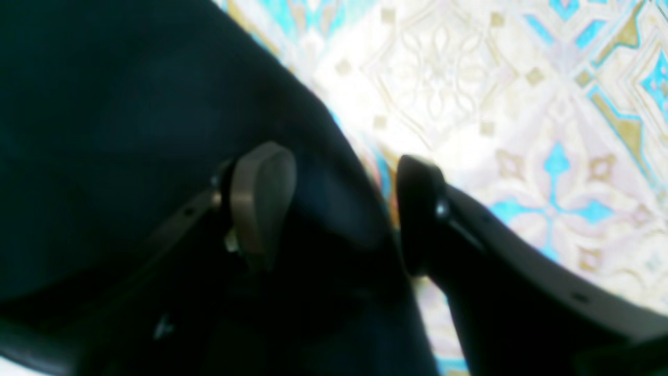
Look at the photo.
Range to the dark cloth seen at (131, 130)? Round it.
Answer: 13 cm
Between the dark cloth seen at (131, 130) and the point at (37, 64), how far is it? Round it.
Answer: 5 cm
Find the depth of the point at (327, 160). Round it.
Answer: 12 cm
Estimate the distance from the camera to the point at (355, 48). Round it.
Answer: 14 cm
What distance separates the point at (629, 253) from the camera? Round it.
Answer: 14 cm
